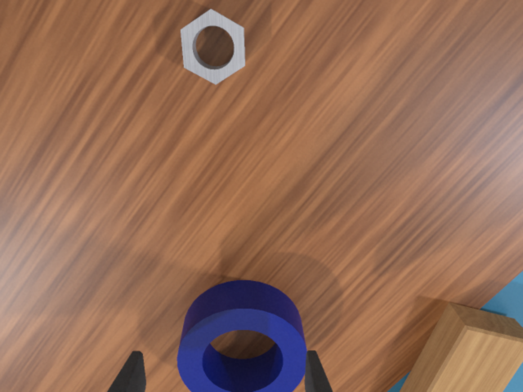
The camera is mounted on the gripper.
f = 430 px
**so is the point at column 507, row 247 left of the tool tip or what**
No

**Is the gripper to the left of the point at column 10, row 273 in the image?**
No

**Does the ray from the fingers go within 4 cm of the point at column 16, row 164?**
No

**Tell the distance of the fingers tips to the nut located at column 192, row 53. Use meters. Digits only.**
0.107

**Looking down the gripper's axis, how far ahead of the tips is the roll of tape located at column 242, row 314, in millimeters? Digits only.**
15

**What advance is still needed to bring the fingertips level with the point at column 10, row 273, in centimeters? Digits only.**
3.2

